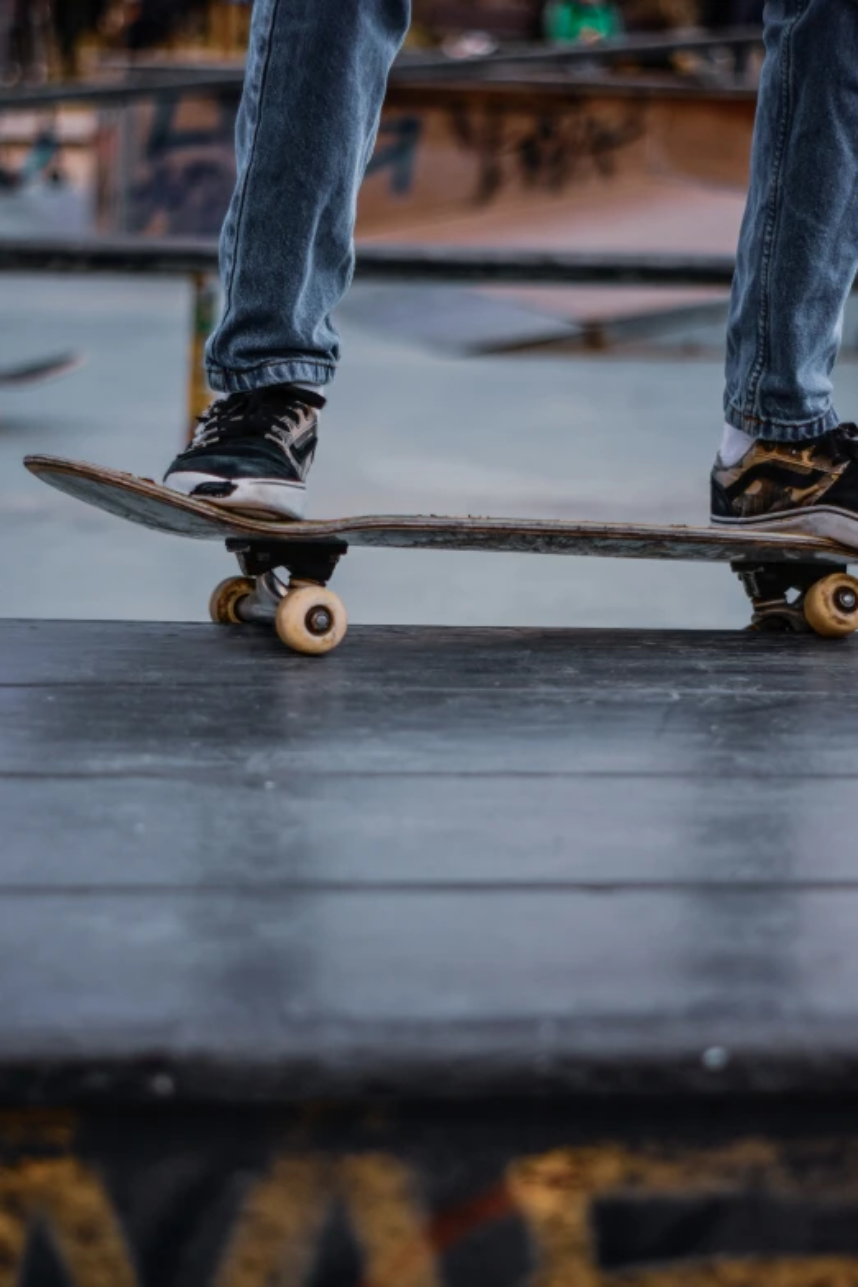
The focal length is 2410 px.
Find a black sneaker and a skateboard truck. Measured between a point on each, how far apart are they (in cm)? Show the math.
Black sneaker: at (252, 452), depth ≈ 191.7 cm
Skateboard truck: at (283, 599), depth ≈ 189.7 cm
Difference across the image ≈ 11.9 cm
Depth difference = 191.7 − 189.7 = 2.0 cm
Straight-line distance = √(difference across the image² + depth difference²) = √(11.9² + 2.0²) = 12.1 cm
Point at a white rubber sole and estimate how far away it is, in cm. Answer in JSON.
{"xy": [245, 493], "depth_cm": 189.9}
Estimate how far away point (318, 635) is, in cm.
185.0
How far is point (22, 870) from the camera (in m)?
1.376
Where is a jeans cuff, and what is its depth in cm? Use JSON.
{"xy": [272, 375], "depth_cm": 193.4}
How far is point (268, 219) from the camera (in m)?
1.910
